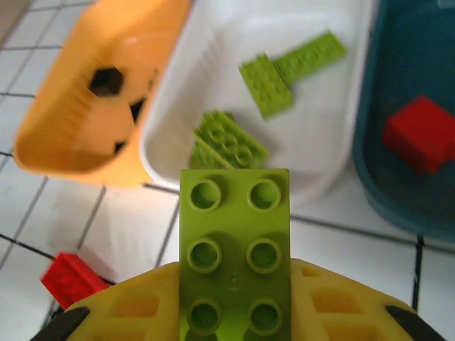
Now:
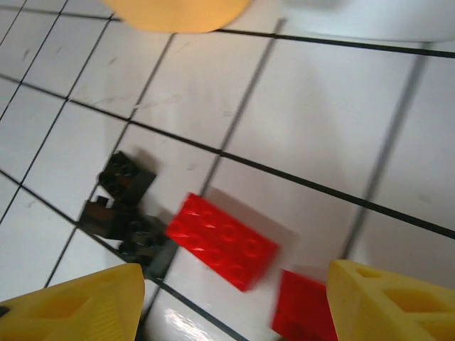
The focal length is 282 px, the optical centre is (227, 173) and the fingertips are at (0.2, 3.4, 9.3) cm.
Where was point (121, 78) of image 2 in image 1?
[63, 223]
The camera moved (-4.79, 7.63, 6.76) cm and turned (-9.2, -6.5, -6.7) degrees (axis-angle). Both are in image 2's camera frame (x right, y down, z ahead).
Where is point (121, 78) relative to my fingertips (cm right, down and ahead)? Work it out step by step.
Match in image 1: (63, 223)
Lens distortion: small
Without the rotation = (63, 223) rotated by (9.2, 6.5, 6.7) degrees = (103, 159)
Shift in y = 159 − 78 = 81 px
Pixels from centre = 159 − 173 = -14 px
Depth = (focal length × move down − pixels from centre × move ahead) ÷ shift = (282 × 7.63 − (-14) × 6.76) ÷ 81 = (2151.66 − (-94.64)) ÷ 81 = 2246.3 ÷ 81 = 27.7 cm
Right of the camera = (x − centre x) × depth ÷ focal length = (121 − 227) × 27.7 ÷ 282 = -10.4 cm
Down from the camera = (y − centre y) × depth ÷ focal length = (78 − 173) × 27.7 ÷ 282 = -9.3 cm
Offset = (right, down, depth) − fingertips = (-10.4, -9.3, 27.7) − (0.2, 3.4, 9.3) = (-10.6, -12.7, 18.4) cm
If I closed now, would that point be between the fingertips? no
